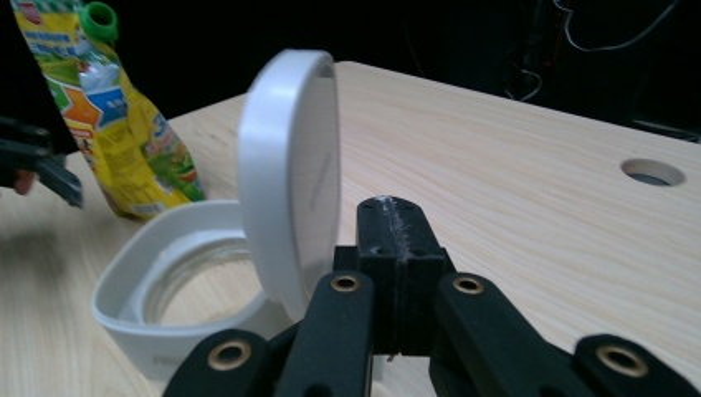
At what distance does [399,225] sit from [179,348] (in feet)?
0.295

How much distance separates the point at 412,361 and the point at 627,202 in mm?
243

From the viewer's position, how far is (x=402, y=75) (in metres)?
0.625

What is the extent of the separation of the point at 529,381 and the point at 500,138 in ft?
1.349

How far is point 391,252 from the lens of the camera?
0.262 feet

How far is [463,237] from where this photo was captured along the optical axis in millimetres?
292

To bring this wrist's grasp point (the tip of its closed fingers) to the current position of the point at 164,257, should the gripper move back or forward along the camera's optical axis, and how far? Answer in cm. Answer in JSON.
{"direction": "forward", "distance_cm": 6.6}

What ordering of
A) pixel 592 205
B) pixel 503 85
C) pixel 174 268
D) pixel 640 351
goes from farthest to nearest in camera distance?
pixel 503 85
pixel 592 205
pixel 174 268
pixel 640 351

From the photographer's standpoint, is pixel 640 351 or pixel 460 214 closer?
pixel 640 351

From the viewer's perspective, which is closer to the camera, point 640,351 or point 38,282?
point 640,351

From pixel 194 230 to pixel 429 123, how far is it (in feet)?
1.158

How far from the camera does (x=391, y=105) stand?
0.522 metres

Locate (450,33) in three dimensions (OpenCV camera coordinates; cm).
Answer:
(39.2, -63.9, 139.5)

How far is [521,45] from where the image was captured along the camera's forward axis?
5.029 ft

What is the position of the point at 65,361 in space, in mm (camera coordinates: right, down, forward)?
(-184, 106, 231)

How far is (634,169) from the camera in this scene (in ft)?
1.169

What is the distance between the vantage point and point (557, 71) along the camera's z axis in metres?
1.516

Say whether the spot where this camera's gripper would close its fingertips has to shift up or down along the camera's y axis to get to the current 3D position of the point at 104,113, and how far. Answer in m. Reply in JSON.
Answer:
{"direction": "up", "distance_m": 0.072}

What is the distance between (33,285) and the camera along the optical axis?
29.0cm

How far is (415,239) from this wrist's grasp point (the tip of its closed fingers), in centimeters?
2.7

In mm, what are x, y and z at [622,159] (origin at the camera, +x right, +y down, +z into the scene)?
(276, -39, 361)

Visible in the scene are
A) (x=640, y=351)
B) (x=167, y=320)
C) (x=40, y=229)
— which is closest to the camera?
(x=640, y=351)

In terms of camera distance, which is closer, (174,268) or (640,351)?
(640,351)

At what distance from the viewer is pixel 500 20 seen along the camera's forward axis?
1250mm

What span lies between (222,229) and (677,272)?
0.300m

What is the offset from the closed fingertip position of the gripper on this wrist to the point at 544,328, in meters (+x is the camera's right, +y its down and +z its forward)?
(0.112, 0.074, 0.109)
